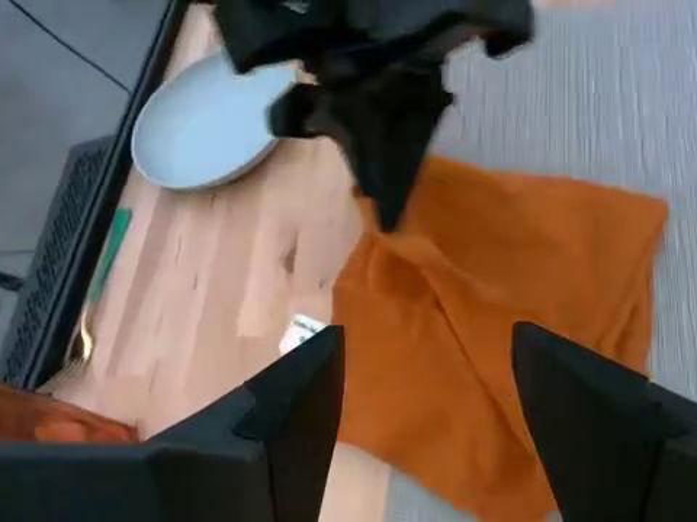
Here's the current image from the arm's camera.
The spot at 259,242 is more remote from the camera than the napkin seen at 501,303 by twelve centimetres.
The spot at 105,36 is more remote from the camera than the spot at 5,274 by sixty centimetres.
The spot at 527,445 is more remote from the camera than the spot at 580,470 by twenty-two centimetres.
